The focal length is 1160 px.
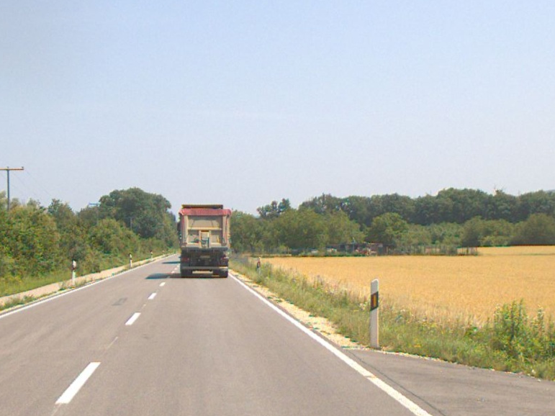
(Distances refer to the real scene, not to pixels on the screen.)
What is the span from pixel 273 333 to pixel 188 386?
8068 mm

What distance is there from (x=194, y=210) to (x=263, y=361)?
43.3 m

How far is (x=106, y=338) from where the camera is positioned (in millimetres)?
19175

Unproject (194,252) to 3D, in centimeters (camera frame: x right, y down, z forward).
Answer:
(-422, 219, 5885)

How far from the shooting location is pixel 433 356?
17.4 metres

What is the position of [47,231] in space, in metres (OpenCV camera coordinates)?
(-14.17, 1.36, 71.19)

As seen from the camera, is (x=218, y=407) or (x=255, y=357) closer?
(x=218, y=407)

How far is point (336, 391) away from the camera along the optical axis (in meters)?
12.6

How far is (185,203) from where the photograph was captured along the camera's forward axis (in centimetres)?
6803

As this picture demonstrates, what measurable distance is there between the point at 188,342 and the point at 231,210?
40.4 meters

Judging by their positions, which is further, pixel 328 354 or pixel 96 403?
pixel 328 354

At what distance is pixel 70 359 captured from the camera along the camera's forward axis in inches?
620

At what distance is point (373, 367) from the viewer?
15.0 metres

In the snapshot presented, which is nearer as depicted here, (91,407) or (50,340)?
(91,407)

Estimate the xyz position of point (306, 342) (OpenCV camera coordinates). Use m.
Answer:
(0.46, 2.08, 18.75)

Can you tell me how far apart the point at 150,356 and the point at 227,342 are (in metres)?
2.55

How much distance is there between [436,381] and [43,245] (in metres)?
59.6

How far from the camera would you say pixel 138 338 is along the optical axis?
19177mm

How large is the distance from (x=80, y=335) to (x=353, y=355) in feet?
18.7

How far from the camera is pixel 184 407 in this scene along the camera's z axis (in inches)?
434

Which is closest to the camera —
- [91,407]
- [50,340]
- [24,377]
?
[91,407]

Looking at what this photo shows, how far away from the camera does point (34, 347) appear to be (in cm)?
1800

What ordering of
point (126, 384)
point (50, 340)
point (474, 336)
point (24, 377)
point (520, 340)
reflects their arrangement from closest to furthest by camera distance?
1. point (126, 384)
2. point (24, 377)
3. point (520, 340)
4. point (474, 336)
5. point (50, 340)
